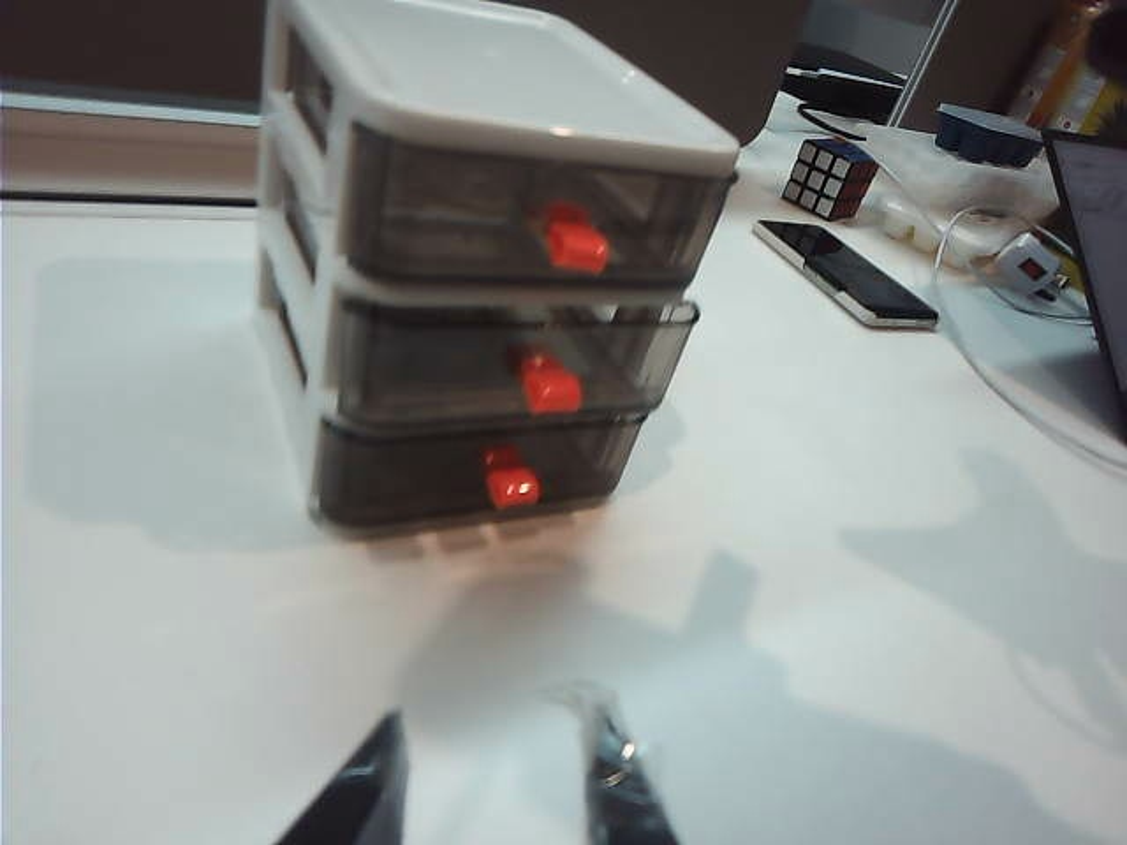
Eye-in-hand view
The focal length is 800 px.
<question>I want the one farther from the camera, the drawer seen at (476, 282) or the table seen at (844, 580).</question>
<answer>the table</answer>
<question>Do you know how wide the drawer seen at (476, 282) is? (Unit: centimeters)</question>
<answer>3.8cm</answer>
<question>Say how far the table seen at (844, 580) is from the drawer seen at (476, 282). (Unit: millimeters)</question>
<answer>215mm</answer>
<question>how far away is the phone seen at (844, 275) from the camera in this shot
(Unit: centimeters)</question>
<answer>64.8cm</answer>
